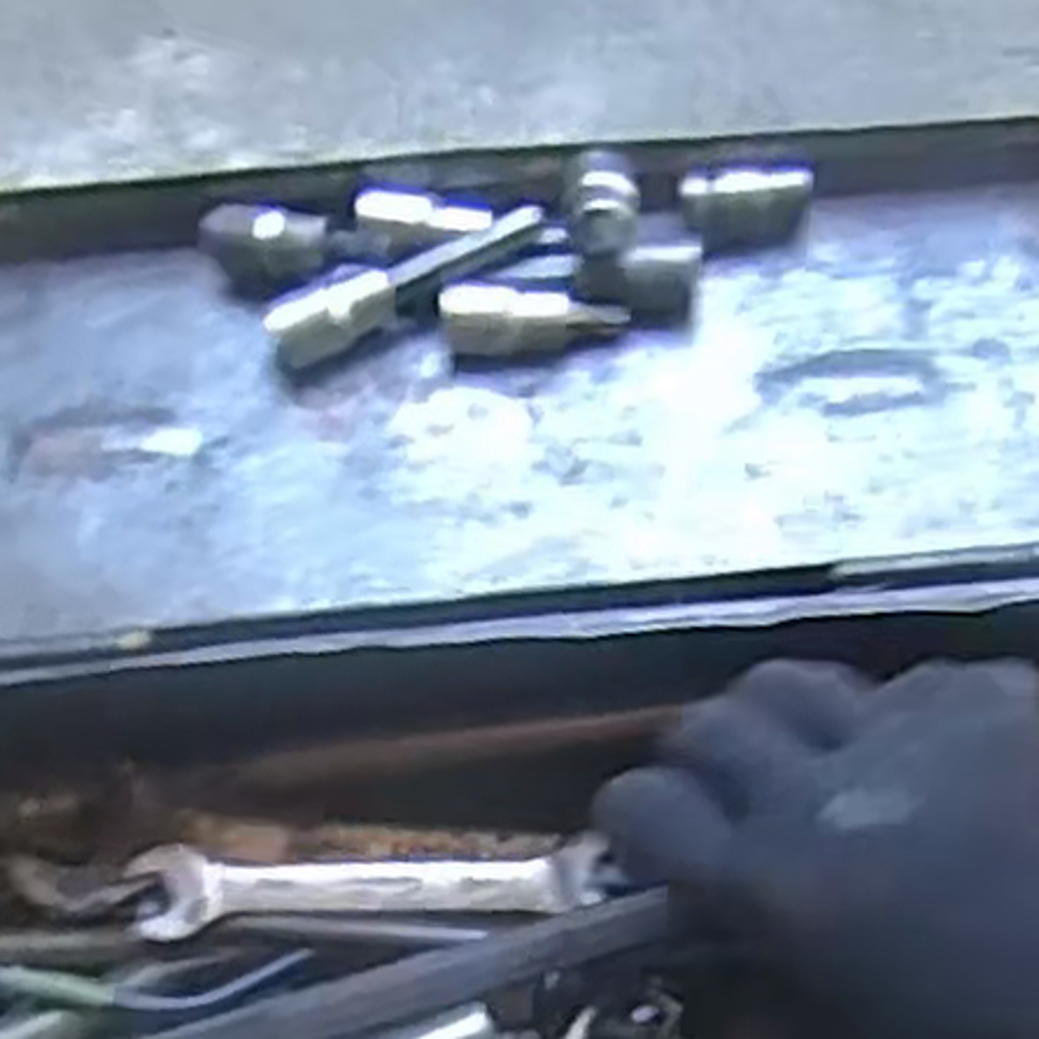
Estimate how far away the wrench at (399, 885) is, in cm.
50.4
